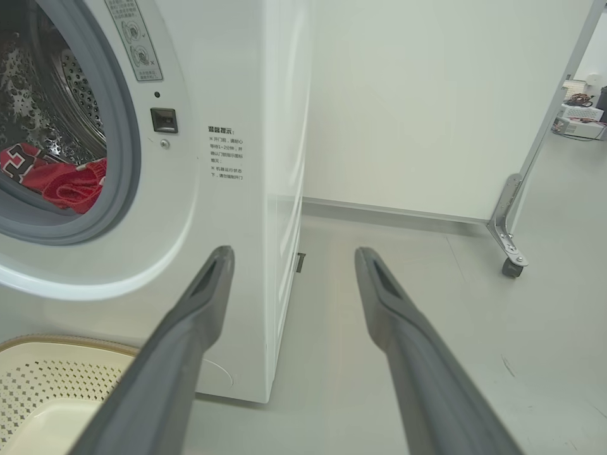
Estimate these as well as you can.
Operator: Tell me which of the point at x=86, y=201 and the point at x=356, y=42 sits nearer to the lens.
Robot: The point at x=86, y=201
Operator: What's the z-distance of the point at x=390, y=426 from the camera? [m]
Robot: Roughly 0.485 m
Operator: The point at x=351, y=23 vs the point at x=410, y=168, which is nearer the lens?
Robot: The point at x=351, y=23
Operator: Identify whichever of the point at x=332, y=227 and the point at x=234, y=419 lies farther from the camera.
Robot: The point at x=332, y=227
